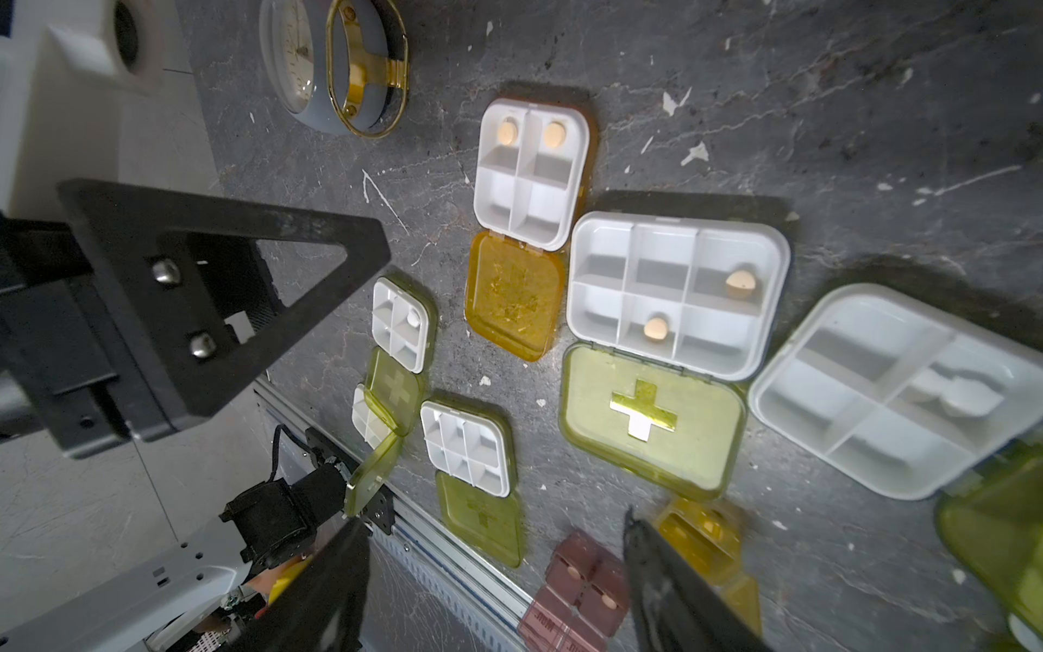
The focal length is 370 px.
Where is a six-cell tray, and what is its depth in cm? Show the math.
Location: (649, 268)
Endpoints: (671, 363), (683, 219)
Apparent span = √((683 − 671)² + (363 − 219)²) = 144 px
True span ≈ 6.6 cm
Depth = focal length × true span ÷ apparent span = 370 × 6.6 ÷ 144 = 17.0 cm
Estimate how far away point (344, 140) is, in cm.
31.6
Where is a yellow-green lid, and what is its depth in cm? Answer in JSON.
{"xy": [628, 399], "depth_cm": 22.3}
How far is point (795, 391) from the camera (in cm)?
16.1
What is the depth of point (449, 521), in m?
0.374
